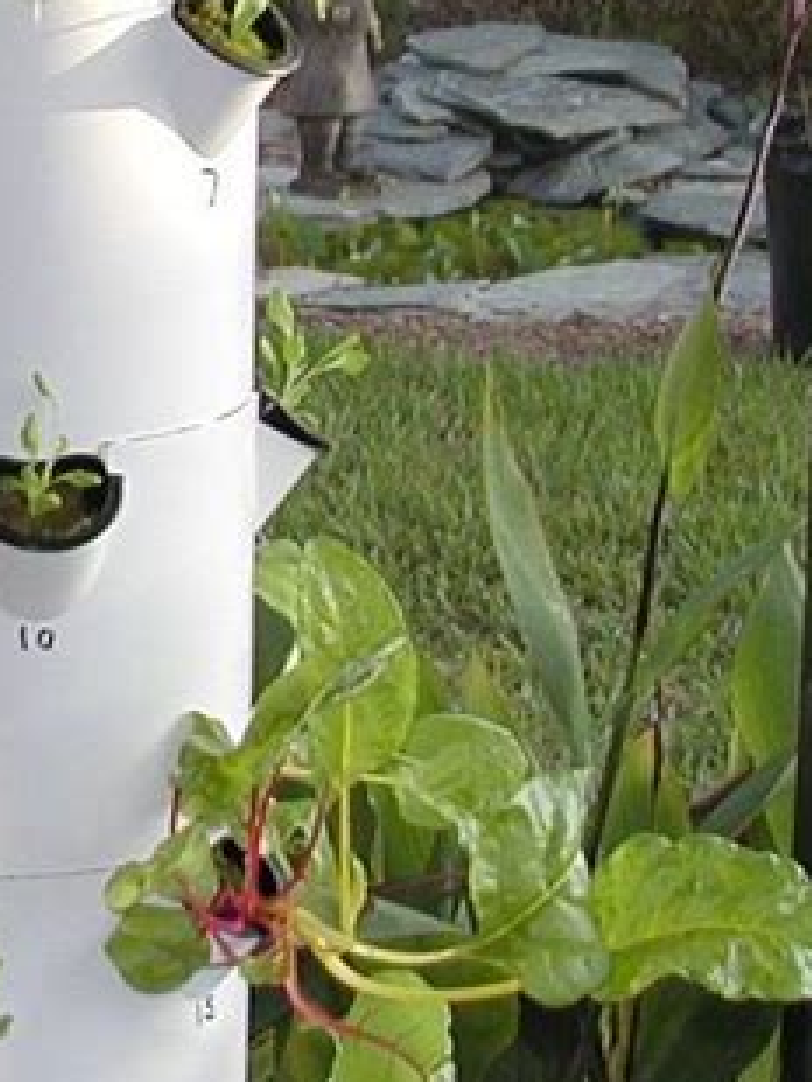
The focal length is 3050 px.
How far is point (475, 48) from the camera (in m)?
4.352
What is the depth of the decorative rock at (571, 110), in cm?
411.3
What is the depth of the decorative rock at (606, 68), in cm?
425.8
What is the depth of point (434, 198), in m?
3.954
